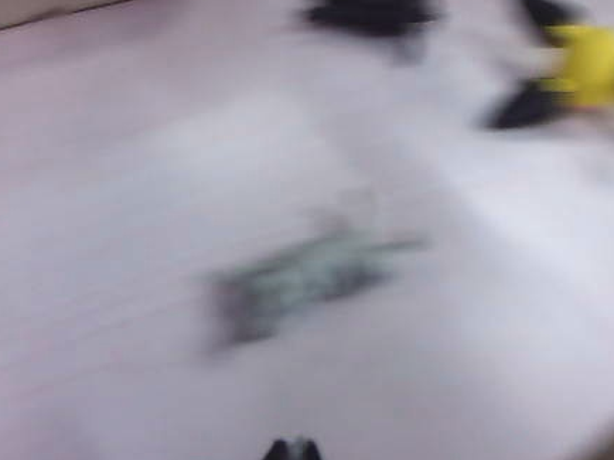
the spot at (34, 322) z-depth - 19.4 cm
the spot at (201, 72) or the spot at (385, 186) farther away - the spot at (201, 72)
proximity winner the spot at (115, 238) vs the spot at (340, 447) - the spot at (340, 447)
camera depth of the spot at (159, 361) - 18.5 cm
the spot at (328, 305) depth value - 19.6 cm
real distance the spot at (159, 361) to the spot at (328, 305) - 5.1 cm
